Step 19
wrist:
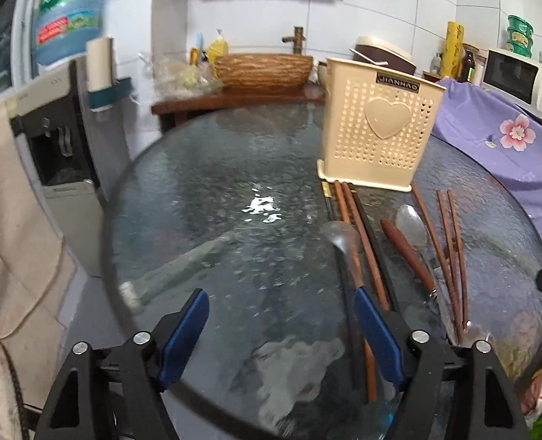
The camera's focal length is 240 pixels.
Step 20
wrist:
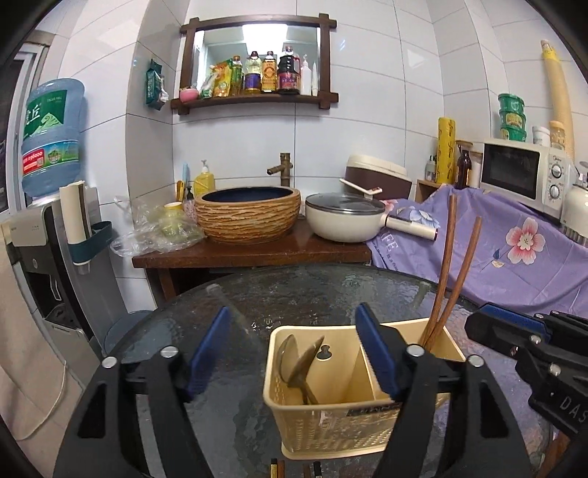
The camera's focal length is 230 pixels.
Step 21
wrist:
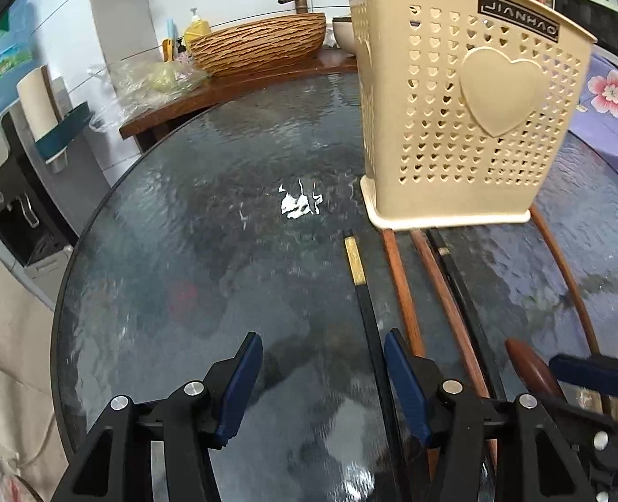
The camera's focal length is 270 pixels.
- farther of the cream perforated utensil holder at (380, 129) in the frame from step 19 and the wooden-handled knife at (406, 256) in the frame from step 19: The cream perforated utensil holder.
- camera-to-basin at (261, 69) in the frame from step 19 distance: 669 millimeters.
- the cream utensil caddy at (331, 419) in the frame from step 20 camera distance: 109 millimeters.
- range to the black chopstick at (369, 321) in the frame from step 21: 133 millimeters.
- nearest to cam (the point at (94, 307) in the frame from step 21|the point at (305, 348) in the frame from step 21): The point at (305, 348) in the frame from step 21.
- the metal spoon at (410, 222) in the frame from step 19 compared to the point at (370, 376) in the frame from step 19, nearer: The point at (370, 376) in the frame from step 19.
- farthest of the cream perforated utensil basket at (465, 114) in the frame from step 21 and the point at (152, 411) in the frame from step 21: The cream perforated utensil basket at (465, 114) in the frame from step 21.
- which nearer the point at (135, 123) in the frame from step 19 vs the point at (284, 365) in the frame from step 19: The point at (284, 365) in the frame from step 19.
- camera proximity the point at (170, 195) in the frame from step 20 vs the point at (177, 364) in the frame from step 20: The point at (177, 364) in the frame from step 20.
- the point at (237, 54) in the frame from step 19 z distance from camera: 650 millimeters.
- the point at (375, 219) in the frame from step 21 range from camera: 172 millimeters.
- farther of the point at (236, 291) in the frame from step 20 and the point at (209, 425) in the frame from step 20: The point at (236, 291) in the frame from step 20.
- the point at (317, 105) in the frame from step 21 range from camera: 344 millimeters.
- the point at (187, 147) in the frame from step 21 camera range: 317 millimeters.
